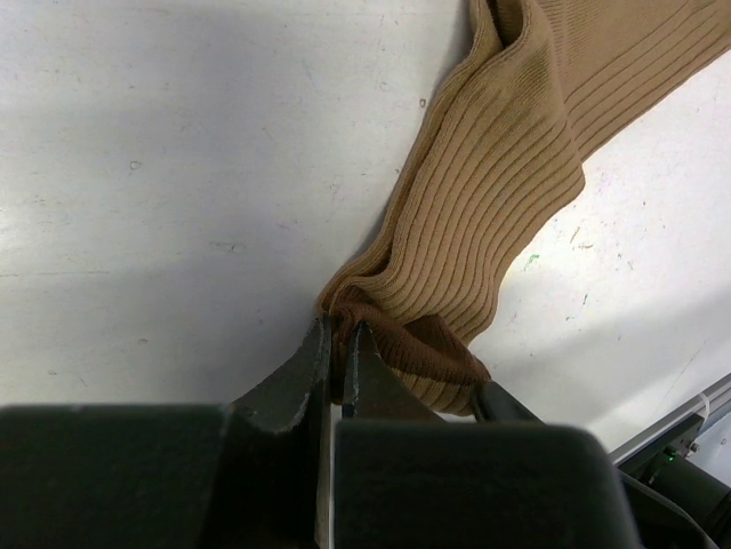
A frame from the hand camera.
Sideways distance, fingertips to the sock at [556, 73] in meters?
The side-to-side move that centers the gripper on the sock at [556, 73] is 0.07 m to the right.
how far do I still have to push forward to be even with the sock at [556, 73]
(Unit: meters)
For the fingertips to be even with the sock at [556, 73], the arm must advance 0.07 m.
